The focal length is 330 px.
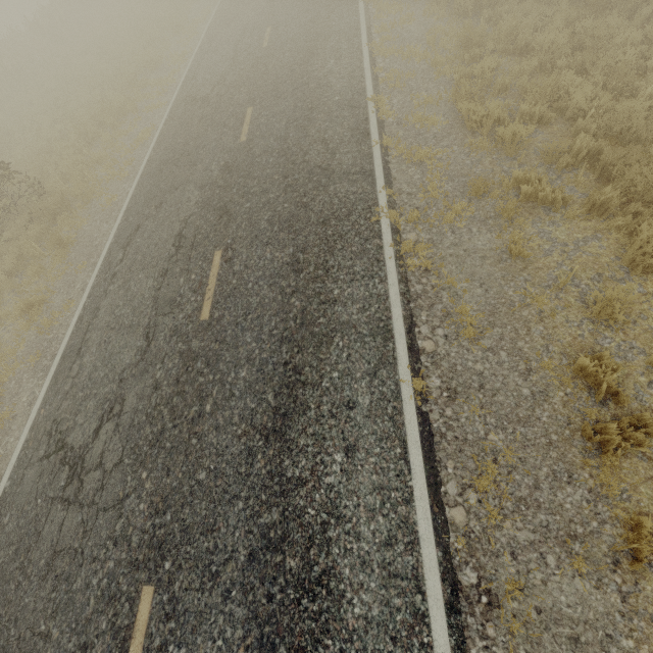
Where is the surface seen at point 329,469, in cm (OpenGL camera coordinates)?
(3, -196, -447)

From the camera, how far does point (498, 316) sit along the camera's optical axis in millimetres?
5117

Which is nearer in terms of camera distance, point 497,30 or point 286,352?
point 286,352

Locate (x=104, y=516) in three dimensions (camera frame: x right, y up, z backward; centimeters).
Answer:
(-336, -288, -495)

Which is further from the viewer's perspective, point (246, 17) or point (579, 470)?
point (246, 17)

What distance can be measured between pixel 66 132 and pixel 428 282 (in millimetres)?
17043

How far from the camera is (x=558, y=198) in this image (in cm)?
561

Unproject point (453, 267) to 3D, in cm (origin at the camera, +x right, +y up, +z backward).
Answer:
(224, 103, -575)

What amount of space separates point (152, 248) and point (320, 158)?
4.64 meters

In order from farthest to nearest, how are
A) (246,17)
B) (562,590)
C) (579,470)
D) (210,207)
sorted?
(246,17), (210,207), (579,470), (562,590)

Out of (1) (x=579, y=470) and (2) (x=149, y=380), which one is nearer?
(1) (x=579, y=470)

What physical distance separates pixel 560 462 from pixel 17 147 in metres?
21.1

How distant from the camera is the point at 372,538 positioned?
3.99 m

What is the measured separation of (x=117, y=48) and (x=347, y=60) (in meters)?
15.7

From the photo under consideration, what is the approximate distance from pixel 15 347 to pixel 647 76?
15394 millimetres

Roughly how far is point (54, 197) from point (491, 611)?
1406 cm

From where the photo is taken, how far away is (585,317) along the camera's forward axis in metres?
4.77

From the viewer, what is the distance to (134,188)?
9.81 meters

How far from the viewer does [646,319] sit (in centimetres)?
456

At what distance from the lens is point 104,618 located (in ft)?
14.0

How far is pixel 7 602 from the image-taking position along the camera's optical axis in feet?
15.6

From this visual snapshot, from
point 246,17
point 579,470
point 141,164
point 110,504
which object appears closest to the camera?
point 579,470

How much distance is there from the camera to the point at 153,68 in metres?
14.8
